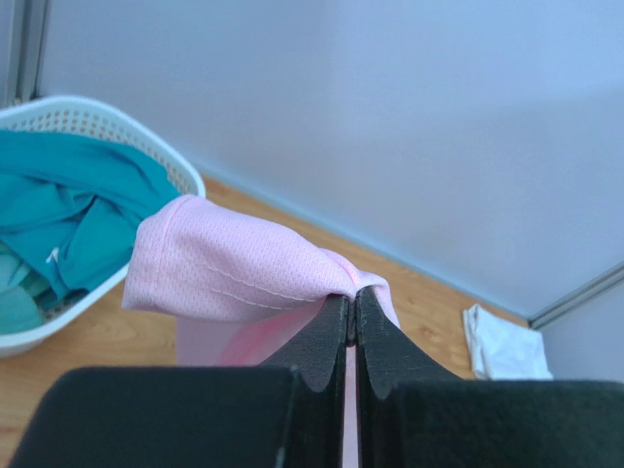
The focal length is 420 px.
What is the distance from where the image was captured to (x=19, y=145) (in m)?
0.520

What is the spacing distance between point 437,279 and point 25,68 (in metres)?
0.835

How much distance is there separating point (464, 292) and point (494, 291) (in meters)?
0.094

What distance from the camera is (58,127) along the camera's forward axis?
610mm

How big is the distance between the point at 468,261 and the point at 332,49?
1.823ft

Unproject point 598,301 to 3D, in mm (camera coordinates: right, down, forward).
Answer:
(693, 163, 946)

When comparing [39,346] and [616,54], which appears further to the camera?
[616,54]

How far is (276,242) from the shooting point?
139 millimetres

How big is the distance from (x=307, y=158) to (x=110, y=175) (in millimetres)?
333

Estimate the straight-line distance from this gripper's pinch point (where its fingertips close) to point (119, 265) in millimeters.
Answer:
419

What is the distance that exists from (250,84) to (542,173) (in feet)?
1.785

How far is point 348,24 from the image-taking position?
1.960 ft

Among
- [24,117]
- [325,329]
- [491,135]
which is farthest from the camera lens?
[491,135]

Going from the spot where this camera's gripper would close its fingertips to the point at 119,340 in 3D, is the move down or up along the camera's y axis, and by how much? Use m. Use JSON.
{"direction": "down", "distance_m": 0.107}

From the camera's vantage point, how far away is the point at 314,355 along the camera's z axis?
8.4 cm

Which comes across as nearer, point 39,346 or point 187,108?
point 39,346

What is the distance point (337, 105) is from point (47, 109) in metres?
0.404

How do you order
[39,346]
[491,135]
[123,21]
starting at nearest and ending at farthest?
[39,346] < [123,21] < [491,135]

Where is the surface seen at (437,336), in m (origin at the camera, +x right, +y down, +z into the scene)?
(0.252, 0.205, 0.820)

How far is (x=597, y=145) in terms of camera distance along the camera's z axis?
2.291 feet

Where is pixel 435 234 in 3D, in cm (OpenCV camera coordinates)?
(26.1, 0.2, 87.1)

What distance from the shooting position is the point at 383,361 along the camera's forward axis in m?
0.079

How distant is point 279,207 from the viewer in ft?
2.690

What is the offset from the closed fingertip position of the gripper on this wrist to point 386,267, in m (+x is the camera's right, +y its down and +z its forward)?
(0.142, 0.049, 0.722)

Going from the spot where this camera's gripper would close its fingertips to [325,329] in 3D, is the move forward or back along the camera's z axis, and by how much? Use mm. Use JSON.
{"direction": "back", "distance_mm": 49}

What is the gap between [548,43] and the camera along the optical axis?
590 mm

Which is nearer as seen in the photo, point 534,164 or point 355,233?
point 534,164
